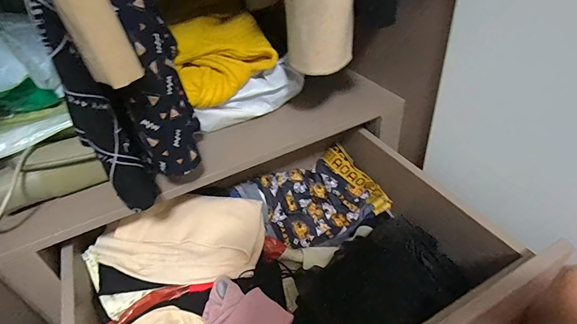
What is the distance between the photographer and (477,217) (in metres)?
0.51

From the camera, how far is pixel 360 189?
71.1cm

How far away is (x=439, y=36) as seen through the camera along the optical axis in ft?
1.73

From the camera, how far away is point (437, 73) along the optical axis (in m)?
0.57

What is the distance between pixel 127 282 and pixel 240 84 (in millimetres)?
371

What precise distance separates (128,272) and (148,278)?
3.6cm

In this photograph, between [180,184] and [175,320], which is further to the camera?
[180,184]

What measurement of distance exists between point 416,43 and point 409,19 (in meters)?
0.04

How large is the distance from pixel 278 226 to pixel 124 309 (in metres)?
0.30

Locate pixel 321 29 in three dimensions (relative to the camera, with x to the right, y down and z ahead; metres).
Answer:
(0.047, -0.188, 0.485)

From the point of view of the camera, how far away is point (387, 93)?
69.7 centimetres

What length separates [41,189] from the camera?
0.50 meters

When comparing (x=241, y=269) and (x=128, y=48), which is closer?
(x=128, y=48)

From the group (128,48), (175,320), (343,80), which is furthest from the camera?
(343,80)

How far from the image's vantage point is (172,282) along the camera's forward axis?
53.1 cm

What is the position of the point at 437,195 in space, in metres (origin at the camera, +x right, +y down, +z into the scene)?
(0.248, 0.056, 0.573)

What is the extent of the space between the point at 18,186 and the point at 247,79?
37.8 centimetres

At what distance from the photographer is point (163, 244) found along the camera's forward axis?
58.3 centimetres

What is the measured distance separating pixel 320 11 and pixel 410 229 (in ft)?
1.26

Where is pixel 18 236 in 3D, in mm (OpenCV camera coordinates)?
(-403, 111, 512)

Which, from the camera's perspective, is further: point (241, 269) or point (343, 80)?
point (343, 80)

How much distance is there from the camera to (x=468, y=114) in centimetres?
55.9

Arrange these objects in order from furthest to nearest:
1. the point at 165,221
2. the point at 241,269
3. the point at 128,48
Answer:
the point at 165,221, the point at 241,269, the point at 128,48
